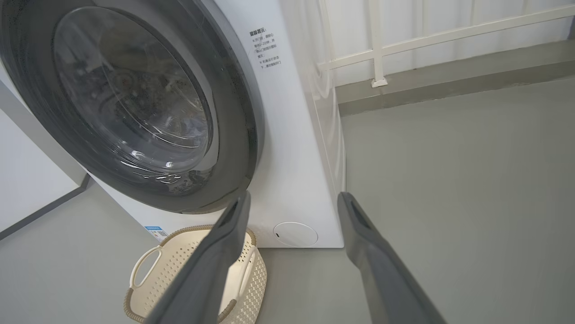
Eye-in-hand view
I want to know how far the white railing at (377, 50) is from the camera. 90.2 cm.
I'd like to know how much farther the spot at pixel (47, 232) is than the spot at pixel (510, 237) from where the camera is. 62.1 cm.
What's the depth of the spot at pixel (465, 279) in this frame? 38.6 cm.
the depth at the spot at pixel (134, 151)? 46.4 cm.
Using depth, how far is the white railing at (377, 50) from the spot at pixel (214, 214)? 89.1 cm.
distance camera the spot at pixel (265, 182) 41.7 cm.
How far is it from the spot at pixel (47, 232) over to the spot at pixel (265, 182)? 135.2 cm.
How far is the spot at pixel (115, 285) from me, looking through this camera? 64.5 cm.
